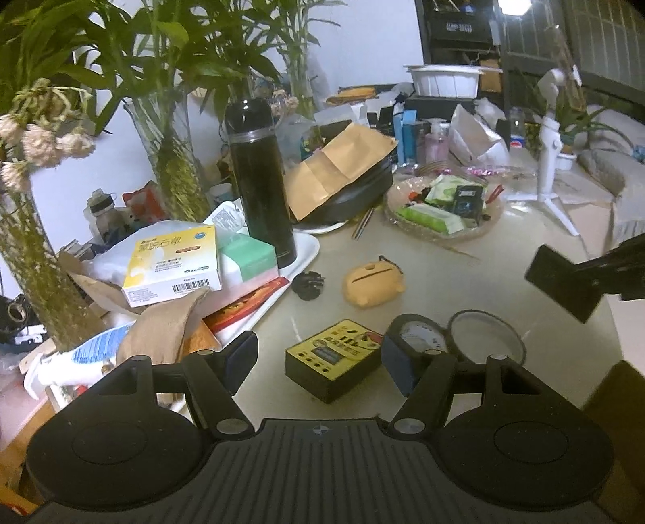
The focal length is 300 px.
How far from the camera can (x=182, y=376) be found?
8.6 centimetres

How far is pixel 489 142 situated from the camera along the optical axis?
1.874 ft

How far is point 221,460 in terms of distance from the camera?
4.8cm

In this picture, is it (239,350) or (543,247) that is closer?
(239,350)

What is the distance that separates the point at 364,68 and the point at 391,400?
144.2 centimetres

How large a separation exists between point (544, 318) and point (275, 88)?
1.627ft

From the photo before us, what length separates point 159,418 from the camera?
0.057 m

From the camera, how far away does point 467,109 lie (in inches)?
26.42

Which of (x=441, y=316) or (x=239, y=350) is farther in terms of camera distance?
(x=441, y=316)

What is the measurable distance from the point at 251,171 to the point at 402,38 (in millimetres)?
1226

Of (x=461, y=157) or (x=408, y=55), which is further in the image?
(x=408, y=55)

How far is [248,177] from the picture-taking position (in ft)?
1.186

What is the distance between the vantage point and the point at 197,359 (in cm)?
9.4

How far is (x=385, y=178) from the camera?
0.534m

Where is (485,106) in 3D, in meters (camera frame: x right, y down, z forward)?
(0.615, -0.598, 0.864)

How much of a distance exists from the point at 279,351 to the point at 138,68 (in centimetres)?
42.5

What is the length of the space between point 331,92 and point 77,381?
5.023 ft

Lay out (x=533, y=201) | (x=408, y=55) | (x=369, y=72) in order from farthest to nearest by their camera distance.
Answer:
1. (x=369, y=72)
2. (x=408, y=55)
3. (x=533, y=201)

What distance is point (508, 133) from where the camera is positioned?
83.4 centimetres

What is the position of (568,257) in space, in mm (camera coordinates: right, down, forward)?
(392, -17, 352)

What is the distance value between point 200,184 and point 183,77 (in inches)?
6.71

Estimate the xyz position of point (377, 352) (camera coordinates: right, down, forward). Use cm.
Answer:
(5.1, 7.4, 25.2)

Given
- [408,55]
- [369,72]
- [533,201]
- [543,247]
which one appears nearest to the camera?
[543,247]
